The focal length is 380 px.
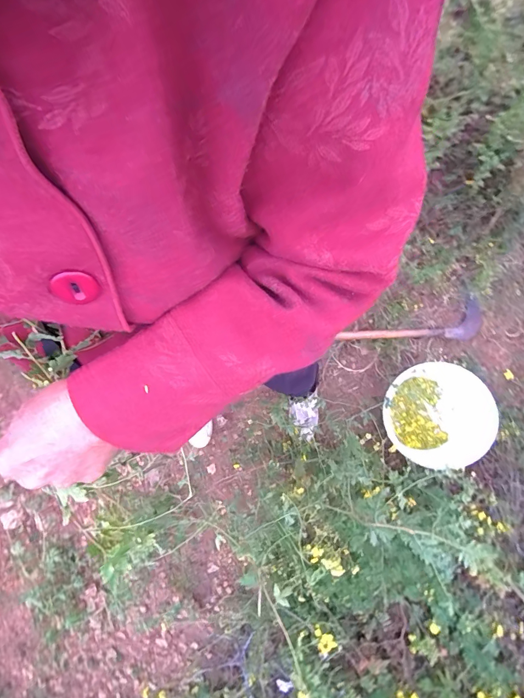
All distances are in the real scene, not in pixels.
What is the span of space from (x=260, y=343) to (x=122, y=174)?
12.9 centimetres

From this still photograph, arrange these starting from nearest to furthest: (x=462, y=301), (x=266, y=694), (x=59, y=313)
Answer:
1. (x=59, y=313)
2. (x=266, y=694)
3. (x=462, y=301)

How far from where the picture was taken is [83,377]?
25.5 cm

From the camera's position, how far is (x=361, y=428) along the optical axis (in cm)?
104.0

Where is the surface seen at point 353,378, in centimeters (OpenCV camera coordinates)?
(31.8, 10.4, 131.2)

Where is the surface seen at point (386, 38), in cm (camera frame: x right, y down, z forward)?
(5.0, -12.5, 15.2)

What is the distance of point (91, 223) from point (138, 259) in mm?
27

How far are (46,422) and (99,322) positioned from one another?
3.53 inches

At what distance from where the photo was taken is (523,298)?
1.265m

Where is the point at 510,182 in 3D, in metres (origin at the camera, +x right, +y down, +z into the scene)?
(0.729, -0.491, 1.114)

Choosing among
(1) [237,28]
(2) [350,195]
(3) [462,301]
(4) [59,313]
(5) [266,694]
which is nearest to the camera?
(1) [237,28]

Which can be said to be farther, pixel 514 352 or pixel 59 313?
pixel 514 352

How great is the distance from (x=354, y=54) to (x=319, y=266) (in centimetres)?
10.6

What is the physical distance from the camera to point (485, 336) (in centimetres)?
129.4

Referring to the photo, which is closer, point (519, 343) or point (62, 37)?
point (62, 37)

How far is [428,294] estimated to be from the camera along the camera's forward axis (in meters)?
1.252

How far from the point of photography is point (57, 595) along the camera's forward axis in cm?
122.0

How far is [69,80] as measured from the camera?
0.142m

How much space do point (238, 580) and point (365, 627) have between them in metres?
0.497

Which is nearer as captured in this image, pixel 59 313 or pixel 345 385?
pixel 59 313

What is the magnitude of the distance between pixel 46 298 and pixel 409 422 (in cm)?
125.6

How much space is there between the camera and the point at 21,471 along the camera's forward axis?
10.55 inches

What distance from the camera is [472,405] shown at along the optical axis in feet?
3.572
